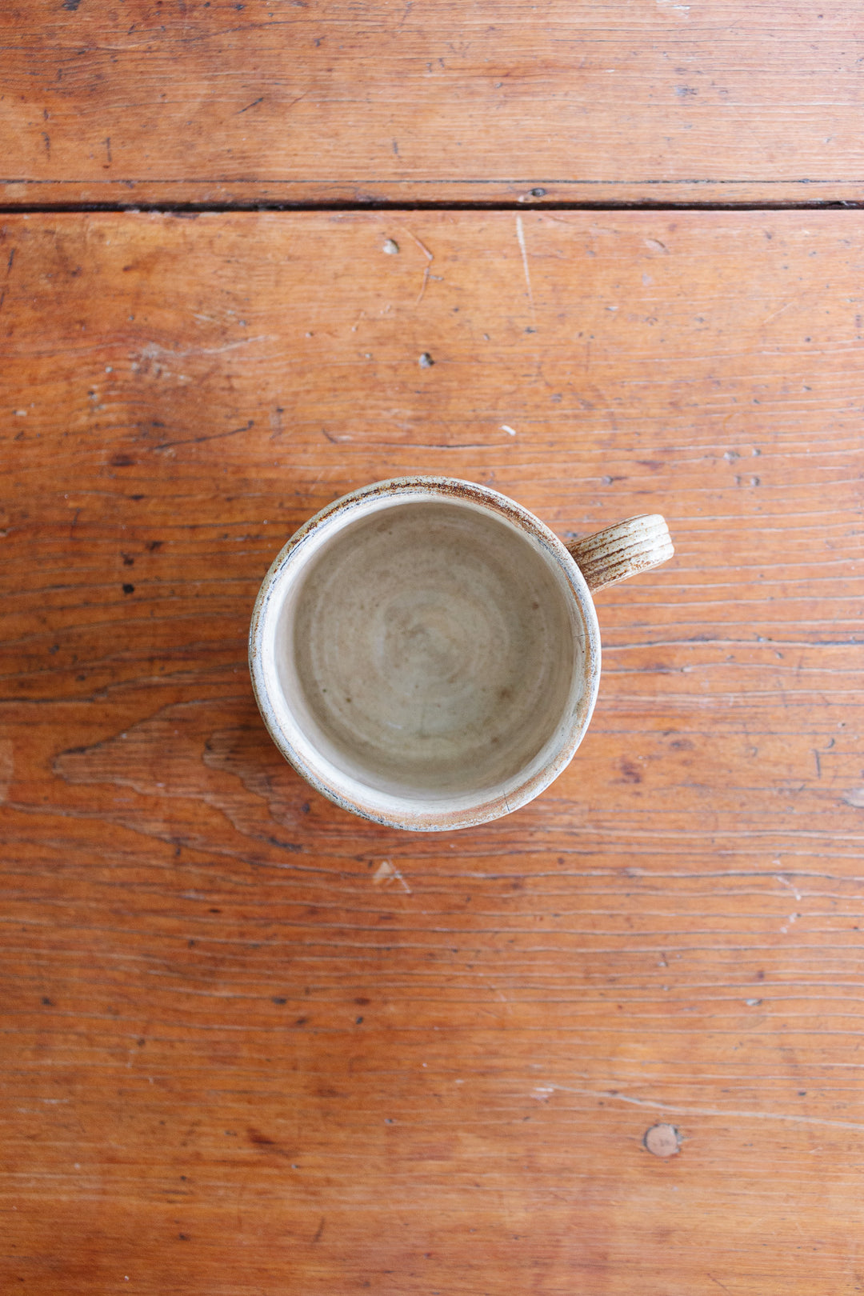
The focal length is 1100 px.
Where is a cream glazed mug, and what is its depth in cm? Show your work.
Pixel: (435, 648)
Opposite edges: (272, 730), (669, 535)
Size in the image = sqrt((669 - 272)**2 + (730 - 535)**2) = 442 px
Real size ~ 12.5 cm
Distance = focal length * real size / size in the image = 1100 * 12.5 / 442 = 31.1 cm
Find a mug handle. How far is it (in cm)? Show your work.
Pixel: (622, 550)
Opposite edges: (579, 568), (667, 532)
Size in the image = sqrt((667 - 579)**2 + (568 - 532)**2) = 95 px
Real size ~ 2.3 cm
Distance = focal length * real size / size in the image = 1100 * 2.3 / 95 = 26.6 cm
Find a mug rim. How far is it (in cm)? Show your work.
Pixel: (552, 555)
Opposite edges: (384, 480), (485, 822)
Size in the image = sqrt((485 - 384)**2 + (822 - 480)**2) = 357 px
Real size ~ 8.8 cm
Distance = focal length * real size / size in the image = 1100 * 8.8 / 357 = 27.1 cm
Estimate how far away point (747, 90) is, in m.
0.335
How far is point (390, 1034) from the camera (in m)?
0.331
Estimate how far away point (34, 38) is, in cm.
33.4
